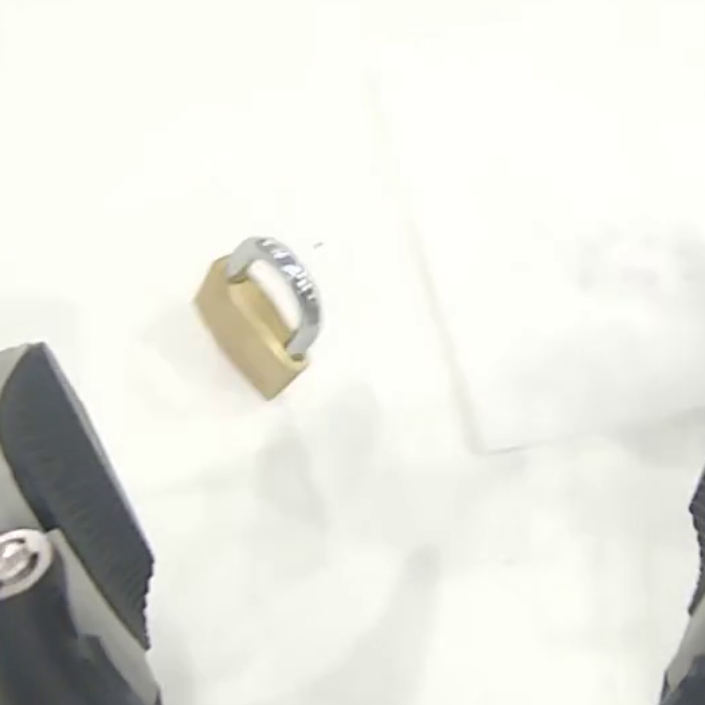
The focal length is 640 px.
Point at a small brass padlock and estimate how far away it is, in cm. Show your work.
Location: (251, 322)
Edge pixels: (222, 256), (307, 360)
Span in the image = √((307 − 222)² + (360 − 256)²) = 134 px
Actual span ≈ 4.3 cm
Depth = focal length × actual span / span in the image = 640 × 4.3 / 134 = 20.5 cm
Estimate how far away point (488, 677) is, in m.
0.24
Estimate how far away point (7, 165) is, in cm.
21.4
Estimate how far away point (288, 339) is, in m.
0.21
